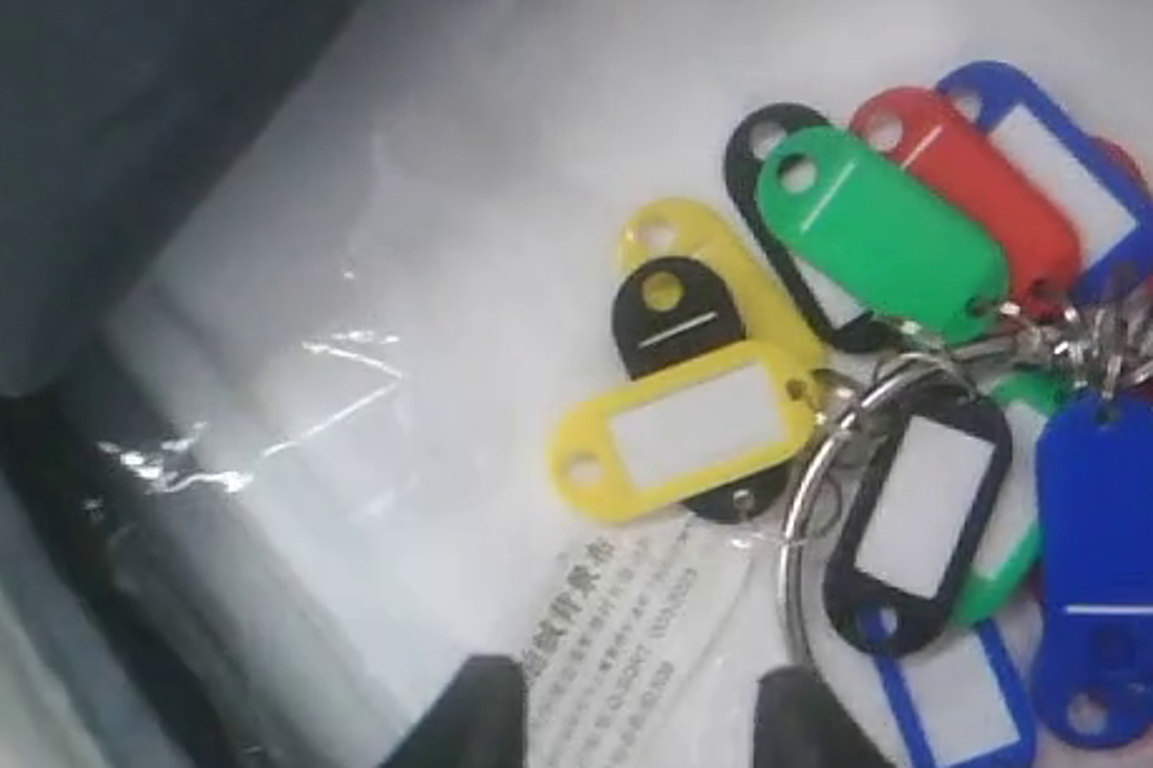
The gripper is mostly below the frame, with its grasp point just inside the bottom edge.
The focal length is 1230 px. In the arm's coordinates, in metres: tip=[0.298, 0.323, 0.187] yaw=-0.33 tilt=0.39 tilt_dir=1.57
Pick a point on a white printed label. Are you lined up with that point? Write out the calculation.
White printed label: at (636, 608)
Spot straight below the gripper: (701, 622)
Error right in the picture: about -0.011 m
Error up in the picture: about 0.002 m
Picture right, in the arm's axes = (cos(yaw), sin(yaw)) = (cos(-0.33), sin(-0.33)) = (0.946, -0.324)
Picture up, in the arm's axes = (-sin(yaw), cos(yaw)) = (0.324, 0.946)
Move = error right * picture right + error up * picture up = -0.011 * (0.946, -0.324) + 0.002 * (0.324, 0.946) = (-0.010, 0.005) m
Goal = tip + move = (0.298, 0.323) + (-0.010, 0.005) = (0.288, 0.328) m
Distance to move = sqrt((-0.010)^2 + 0.005^2) = 0.011 m
Lined up (within 0.02 m)? 0.011 < 0.02, so yes
